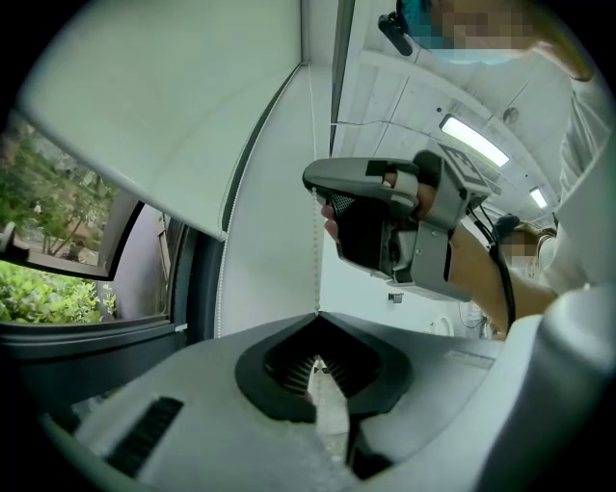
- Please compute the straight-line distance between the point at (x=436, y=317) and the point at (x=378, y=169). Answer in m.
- 2.472 metres
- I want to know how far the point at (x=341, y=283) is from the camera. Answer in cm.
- 173.7 centimetres
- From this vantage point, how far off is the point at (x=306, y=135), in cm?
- 37.9 centimetres
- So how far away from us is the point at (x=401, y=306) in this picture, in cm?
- 161.0 centimetres
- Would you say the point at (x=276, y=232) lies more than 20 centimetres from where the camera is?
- yes
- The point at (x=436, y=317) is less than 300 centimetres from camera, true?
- yes
